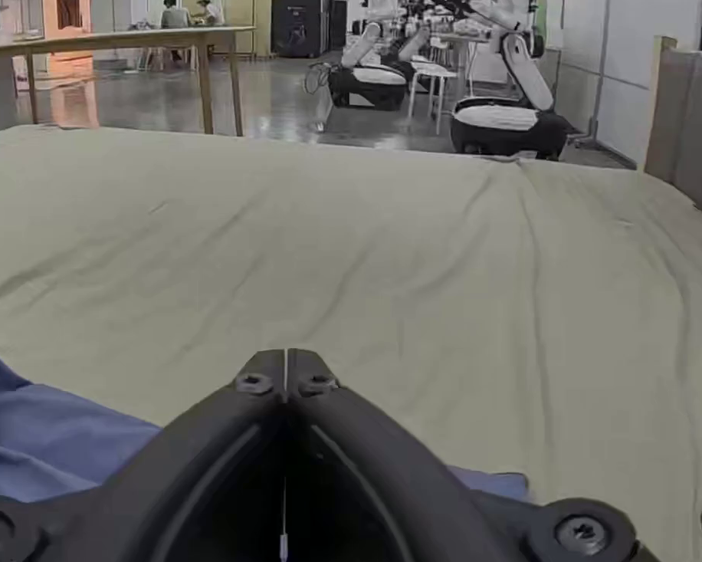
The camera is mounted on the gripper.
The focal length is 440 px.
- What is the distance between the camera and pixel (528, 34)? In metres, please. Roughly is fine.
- 2.10 m
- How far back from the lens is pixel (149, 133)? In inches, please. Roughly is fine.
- 43 in
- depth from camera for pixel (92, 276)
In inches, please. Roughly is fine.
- 19 in
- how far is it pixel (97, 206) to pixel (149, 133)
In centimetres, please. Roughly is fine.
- 54 cm
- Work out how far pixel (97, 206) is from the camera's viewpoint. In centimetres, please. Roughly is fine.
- 66 cm
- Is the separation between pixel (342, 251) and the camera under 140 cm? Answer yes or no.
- Yes
